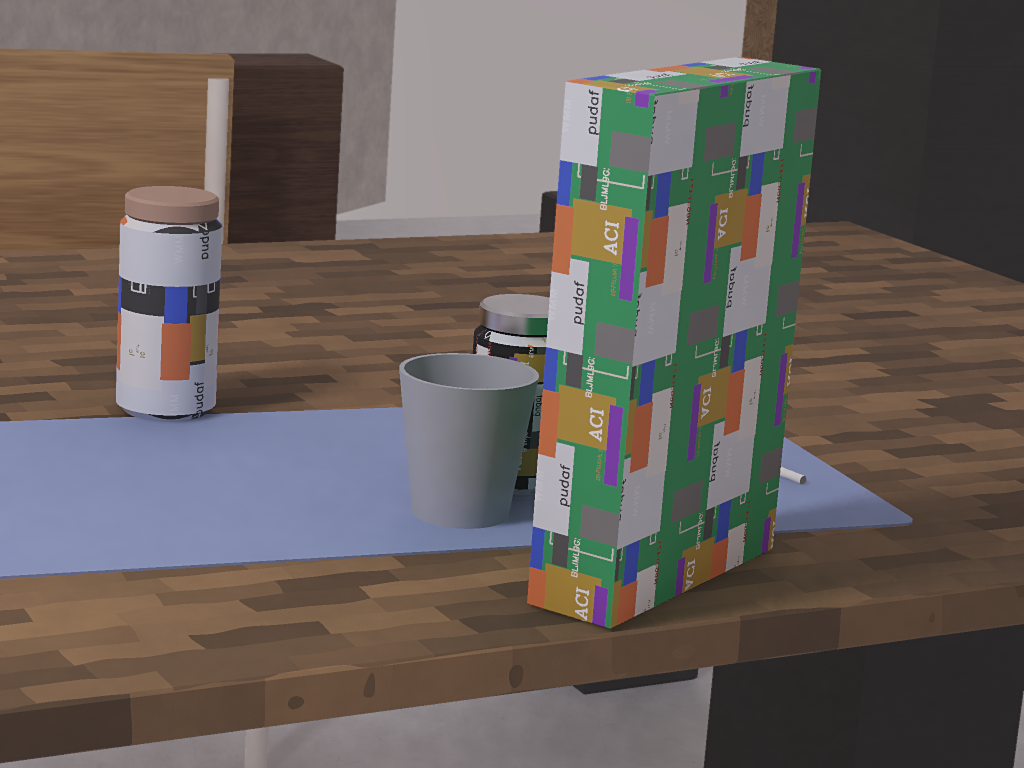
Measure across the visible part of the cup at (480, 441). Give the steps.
Actual size ≈ 7.1 cm
Edges: (406, 441), (524, 441)
Size in the image = 524 - 406 = 118 px
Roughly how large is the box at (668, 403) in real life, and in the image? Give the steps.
Actual size ≈ 30.4 cm
Edges: (654, 606), (694, 63)
Size in the image = √((694 - 654)² + (606 - 63)²) = 544 px
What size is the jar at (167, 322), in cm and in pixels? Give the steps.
Actual size ≈ 15.8 cm
Edges: (165, 420), (172, 186)
Size in the image = √((172 - 165)² + (420 - 186)²) = 234 px
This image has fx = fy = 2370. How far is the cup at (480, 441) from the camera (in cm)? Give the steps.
Depth = focal length × actual size / size in the image = 2370 × 7.1 / 118 = 142.6 cm
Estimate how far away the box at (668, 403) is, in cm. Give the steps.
Depth = focal length × actual size / size in the image = 2370 × 30.4 / 544 = 132.4 cm
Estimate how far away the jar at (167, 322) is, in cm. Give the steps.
Depth = focal length × actual size / size in the image = 2370 × 15.8 / 234 = 160.0 cm
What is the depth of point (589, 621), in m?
1.296
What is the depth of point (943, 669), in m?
2.688
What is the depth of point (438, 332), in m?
1.914
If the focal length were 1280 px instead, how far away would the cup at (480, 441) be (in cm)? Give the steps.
Depth = focal length × actual size / size in the image = 1280 × 7.1 / 118 = 77.0 cm
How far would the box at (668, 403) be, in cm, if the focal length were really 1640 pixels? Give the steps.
Depth = focal length × actual size / size in the image = 1640 × 30.4 / 544 = 91.6 cm
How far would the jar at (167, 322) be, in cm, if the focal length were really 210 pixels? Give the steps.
Depth = focal length × actual size / size in the image = 210 × 15.8 / 234 = 14.2 cm
